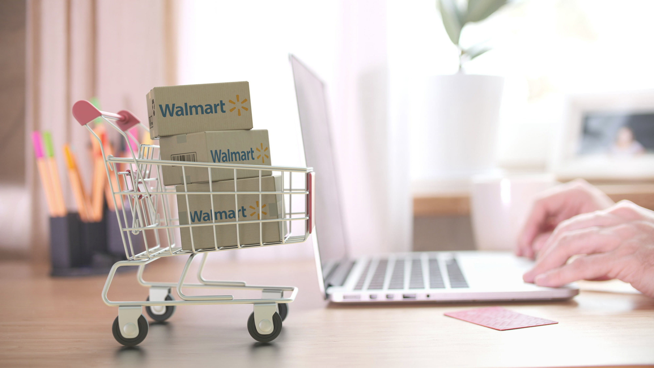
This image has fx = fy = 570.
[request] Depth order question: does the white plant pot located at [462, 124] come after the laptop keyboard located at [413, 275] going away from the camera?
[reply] yep
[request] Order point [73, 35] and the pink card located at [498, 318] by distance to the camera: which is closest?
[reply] the pink card located at [498, 318]
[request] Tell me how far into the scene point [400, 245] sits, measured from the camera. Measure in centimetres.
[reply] 75 centimetres
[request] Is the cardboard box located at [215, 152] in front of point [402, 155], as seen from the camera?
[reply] yep
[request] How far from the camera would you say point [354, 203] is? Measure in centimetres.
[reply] 75 centimetres
